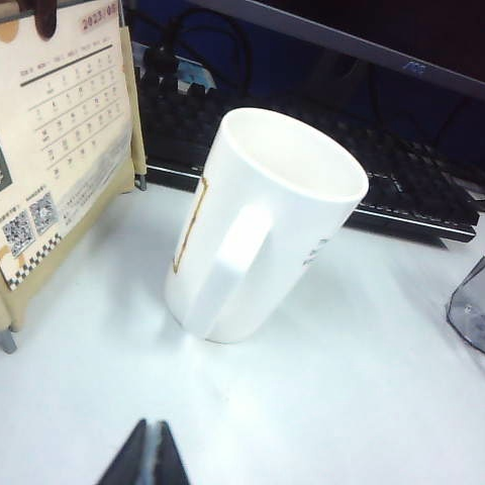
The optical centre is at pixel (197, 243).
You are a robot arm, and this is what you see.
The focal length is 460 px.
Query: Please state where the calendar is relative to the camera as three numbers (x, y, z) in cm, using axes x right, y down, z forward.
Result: [-8.1, -6.8, 23.1]
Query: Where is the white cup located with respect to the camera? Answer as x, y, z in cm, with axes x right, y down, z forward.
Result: [3.5, -2.4, 19.6]
